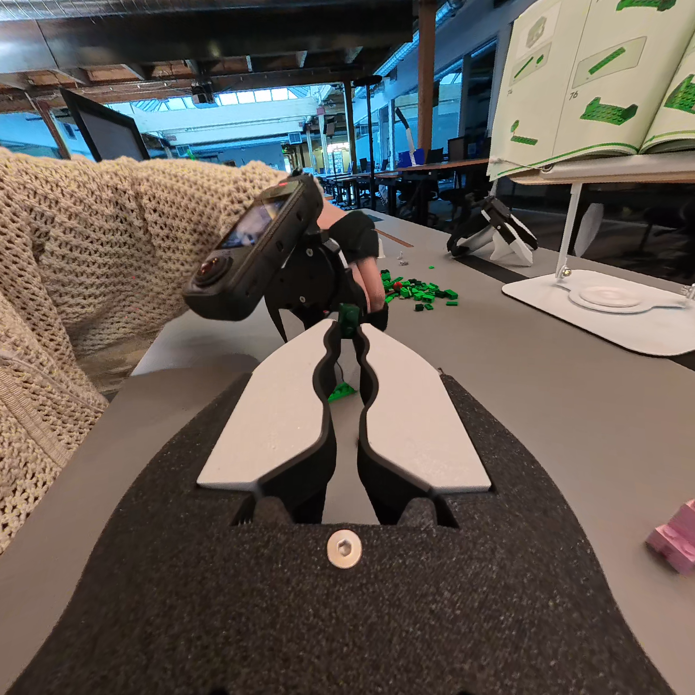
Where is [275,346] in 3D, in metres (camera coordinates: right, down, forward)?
(-0.097, -0.001, 0.392)

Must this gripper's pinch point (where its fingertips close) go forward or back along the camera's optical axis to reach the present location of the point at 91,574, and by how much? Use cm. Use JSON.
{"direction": "back", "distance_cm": 9.4}

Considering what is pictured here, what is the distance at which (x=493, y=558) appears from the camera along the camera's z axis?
0.049 m

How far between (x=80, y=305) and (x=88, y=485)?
0.181m

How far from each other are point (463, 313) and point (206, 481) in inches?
16.01

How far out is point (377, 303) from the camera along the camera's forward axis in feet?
0.859

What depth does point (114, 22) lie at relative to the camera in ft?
11.357

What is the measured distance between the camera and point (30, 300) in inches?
10.39

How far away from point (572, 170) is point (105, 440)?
1.867 feet

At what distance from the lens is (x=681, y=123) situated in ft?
0.804

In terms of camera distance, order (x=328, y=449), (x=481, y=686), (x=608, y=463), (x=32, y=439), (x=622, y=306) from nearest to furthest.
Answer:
1. (x=481, y=686)
2. (x=328, y=449)
3. (x=608, y=463)
4. (x=32, y=439)
5. (x=622, y=306)

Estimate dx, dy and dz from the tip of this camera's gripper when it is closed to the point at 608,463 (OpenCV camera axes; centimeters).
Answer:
(18.0, 8.9, 5.7)

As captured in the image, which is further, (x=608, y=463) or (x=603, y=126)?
(x=603, y=126)

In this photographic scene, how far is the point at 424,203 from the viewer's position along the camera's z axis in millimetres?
4030

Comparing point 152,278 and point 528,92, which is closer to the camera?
point 152,278

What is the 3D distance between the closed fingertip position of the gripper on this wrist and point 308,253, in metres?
0.098

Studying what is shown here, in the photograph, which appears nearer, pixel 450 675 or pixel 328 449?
pixel 450 675

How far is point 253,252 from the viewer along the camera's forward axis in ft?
0.549

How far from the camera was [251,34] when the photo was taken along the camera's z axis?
152.67 inches

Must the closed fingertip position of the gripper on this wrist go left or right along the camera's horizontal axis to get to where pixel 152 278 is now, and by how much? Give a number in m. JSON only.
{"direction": "left", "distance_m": 0.221}

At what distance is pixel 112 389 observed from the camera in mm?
373

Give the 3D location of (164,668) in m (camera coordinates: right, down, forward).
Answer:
(-0.024, 0.042, 0.038)

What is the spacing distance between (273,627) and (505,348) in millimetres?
347

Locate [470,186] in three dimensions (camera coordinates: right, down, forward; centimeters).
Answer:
(132.8, -173.9, 315.1)

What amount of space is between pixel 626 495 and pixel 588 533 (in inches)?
1.64

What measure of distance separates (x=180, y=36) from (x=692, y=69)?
5.636m

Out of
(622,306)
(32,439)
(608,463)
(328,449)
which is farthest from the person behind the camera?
(622,306)
